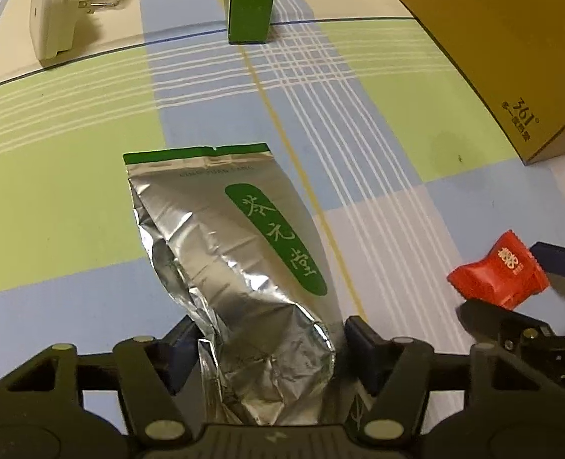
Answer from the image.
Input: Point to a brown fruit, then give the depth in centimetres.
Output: no brown fruit in this image
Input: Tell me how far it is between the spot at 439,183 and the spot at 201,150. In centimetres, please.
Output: 15.6cm
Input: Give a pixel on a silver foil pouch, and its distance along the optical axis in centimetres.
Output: 242,264, 13.0cm
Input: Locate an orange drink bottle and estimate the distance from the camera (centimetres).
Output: no orange drink bottle in this image
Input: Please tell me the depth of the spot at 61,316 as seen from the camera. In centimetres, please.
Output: 15.9cm
